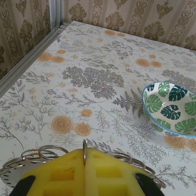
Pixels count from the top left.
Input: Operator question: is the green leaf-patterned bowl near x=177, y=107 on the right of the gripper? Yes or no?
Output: yes
